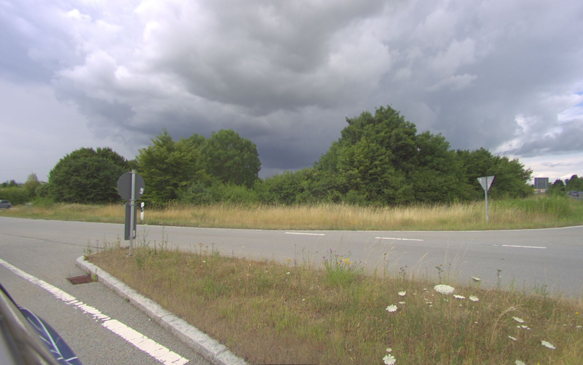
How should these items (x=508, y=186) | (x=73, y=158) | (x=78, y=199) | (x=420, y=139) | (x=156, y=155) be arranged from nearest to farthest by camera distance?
(x=156, y=155) < (x=420, y=139) < (x=508, y=186) < (x=78, y=199) < (x=73, y=158)

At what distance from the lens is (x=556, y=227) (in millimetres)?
13211

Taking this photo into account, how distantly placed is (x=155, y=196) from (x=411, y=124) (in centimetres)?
2406

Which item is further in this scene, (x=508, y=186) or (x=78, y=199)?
(x=78, y=199)

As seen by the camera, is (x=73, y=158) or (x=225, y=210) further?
(x=73, y=158)

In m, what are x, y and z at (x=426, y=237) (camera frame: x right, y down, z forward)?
(4.58, 1.78, 9.95)

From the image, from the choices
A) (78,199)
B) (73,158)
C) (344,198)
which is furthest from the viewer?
(73,158)

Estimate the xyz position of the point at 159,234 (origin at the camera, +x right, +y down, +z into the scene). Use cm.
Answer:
(-449, 183, 1068)

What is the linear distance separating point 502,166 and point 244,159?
30.5m

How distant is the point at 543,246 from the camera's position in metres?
8.05

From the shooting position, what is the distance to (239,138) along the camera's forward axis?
32611 millimetres

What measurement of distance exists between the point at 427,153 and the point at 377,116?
594 centimetres

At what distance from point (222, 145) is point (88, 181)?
1693 cm

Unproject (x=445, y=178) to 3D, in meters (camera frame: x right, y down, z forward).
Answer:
(14.14, -0.27, 26.96)

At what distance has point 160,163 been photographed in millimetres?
24508

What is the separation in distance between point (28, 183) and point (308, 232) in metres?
87.0

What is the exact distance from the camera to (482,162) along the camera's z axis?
3196cm

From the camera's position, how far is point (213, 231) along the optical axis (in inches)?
456

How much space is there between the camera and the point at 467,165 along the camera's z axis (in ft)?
111

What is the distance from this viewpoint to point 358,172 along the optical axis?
2514cm

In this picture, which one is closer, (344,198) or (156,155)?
(344,198)

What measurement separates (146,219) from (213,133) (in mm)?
17352

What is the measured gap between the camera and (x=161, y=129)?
24.7 m
